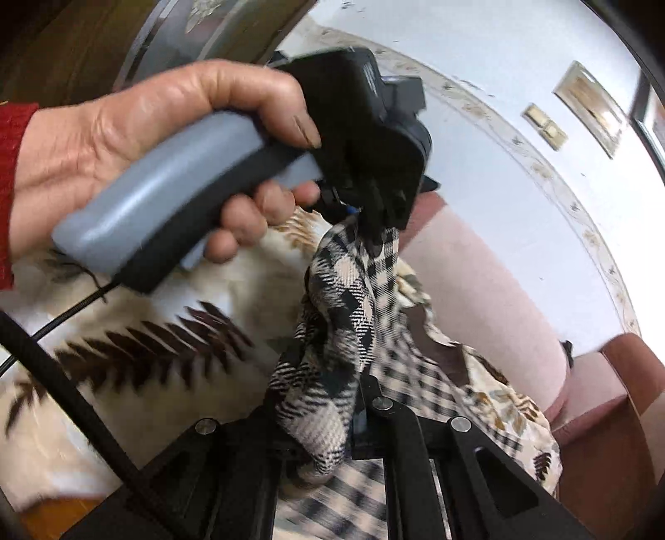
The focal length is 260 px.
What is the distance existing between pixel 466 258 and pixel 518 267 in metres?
0.354

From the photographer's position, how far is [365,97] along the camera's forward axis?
2.96 inches

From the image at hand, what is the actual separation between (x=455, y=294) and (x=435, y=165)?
18.19 inches

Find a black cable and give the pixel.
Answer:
(62,391)

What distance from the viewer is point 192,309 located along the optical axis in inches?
7.11

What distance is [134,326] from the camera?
0.137m

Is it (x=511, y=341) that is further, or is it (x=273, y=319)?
(x=511, y=341)

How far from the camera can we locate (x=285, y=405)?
0.245 ft

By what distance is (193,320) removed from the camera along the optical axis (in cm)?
17.5

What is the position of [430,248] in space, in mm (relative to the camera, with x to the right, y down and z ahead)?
(230, -86, 535)

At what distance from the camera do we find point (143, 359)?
0.129 m

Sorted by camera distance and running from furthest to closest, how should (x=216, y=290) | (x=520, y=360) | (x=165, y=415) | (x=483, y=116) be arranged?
(x=483, y=116)
(x=520, y=360)
(x=216, y=290)
(x=165, y=415)

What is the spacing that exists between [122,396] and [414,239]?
56.6cm

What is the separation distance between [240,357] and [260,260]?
123mm

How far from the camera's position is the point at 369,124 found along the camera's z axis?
0.281ft

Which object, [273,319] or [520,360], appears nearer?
[273,319]

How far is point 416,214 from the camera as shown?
552 mm

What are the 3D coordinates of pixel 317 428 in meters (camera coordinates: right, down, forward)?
(-0.003, 0.042, 0.069)
